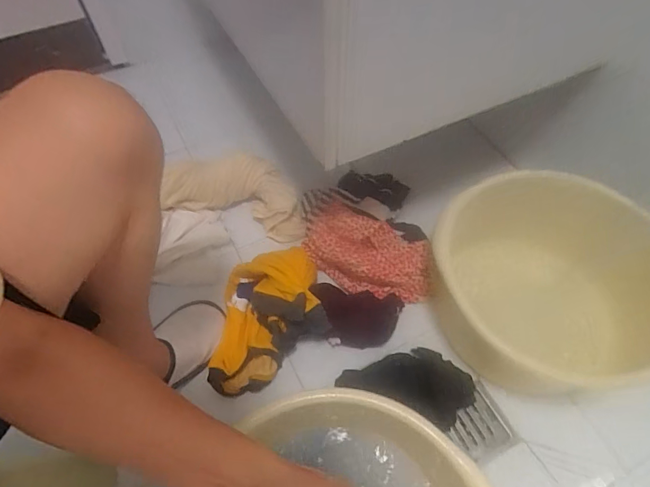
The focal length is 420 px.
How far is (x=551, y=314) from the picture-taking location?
27.53 inches

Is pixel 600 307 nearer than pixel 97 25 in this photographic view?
Yes

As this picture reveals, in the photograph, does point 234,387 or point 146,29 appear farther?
point 146,29

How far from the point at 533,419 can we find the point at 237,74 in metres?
1.008

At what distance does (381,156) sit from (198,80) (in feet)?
1.853

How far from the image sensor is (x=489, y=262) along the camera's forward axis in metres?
0.733

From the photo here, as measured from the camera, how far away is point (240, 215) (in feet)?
2.761

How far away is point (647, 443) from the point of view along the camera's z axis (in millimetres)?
605

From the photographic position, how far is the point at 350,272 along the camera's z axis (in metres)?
0.736

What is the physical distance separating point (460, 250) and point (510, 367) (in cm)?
20.8

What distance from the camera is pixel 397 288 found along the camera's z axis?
730 mm

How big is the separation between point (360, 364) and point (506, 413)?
0.773 feet

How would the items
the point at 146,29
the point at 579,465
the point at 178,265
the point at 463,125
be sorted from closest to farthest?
1. the point at 579,465
2. the point at 178,265
3. the point at 463,125
4. the point at 146,29

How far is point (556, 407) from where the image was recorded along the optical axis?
639 mm

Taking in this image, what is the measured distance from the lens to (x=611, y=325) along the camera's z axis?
64.9 centimetres

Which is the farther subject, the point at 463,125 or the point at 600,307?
the point at 463,125

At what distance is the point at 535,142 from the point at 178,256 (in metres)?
0.839

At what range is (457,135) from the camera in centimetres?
102.8

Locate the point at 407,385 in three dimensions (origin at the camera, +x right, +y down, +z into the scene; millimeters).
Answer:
(128, 221, 653)

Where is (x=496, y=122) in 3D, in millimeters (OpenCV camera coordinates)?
(394, -278, 963)

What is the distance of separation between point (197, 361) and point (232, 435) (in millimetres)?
340

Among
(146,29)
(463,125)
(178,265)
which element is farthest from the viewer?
(146,29)

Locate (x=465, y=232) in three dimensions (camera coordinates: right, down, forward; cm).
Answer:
(24.1, -1.9, 72.1)
